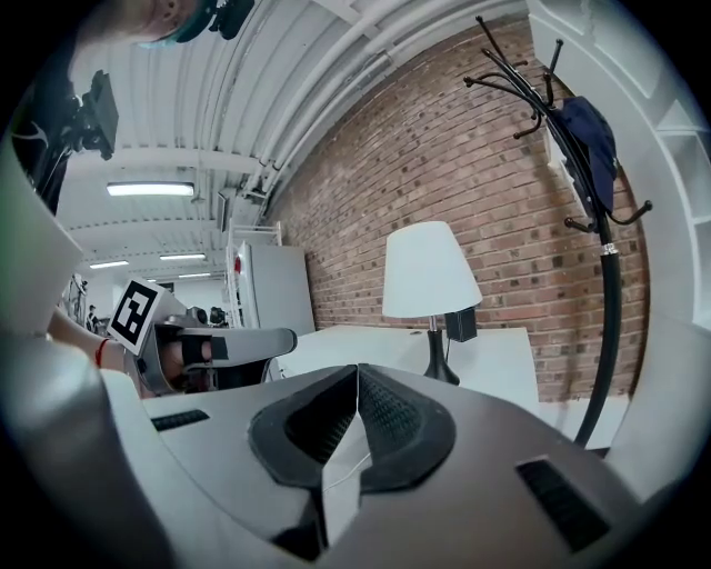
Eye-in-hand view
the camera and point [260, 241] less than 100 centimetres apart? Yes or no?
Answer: no
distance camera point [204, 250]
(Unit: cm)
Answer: 376.3 centimetres
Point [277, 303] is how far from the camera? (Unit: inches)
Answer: 50.8 inches
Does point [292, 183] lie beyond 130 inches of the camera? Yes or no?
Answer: no
